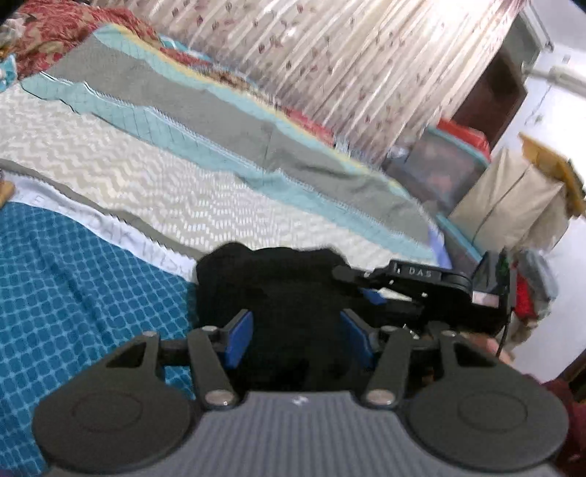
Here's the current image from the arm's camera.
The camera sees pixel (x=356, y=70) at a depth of 120.4 centimeters.
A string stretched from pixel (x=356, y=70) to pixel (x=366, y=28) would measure 26.3 centimeters.
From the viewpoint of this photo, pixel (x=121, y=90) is 45.3 centimeters away.
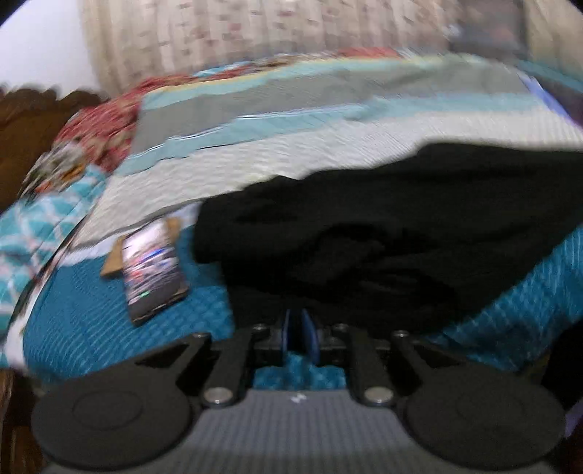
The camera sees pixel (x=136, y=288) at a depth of 27.0 centimeters.
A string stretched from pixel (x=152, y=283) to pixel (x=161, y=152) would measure 50.1 centimeters.
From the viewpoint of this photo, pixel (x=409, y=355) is 7.5 centimeters away.
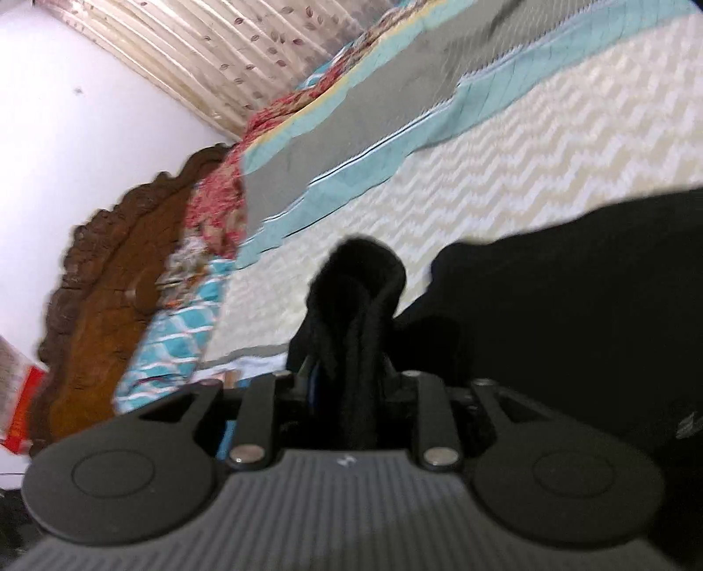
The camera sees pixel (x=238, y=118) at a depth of 149.2 centimeters.
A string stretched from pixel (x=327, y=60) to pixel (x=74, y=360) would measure 152.3 centimeters.
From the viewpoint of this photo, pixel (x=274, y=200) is 81.2 centimeters away.
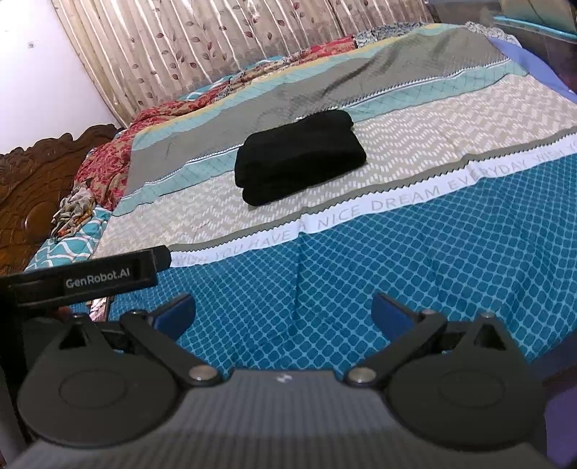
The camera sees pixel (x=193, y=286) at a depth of 36.1 centimeters.
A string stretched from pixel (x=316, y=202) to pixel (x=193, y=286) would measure 21.4 centimeters.
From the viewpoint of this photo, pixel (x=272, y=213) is 41.3 centimeters away.
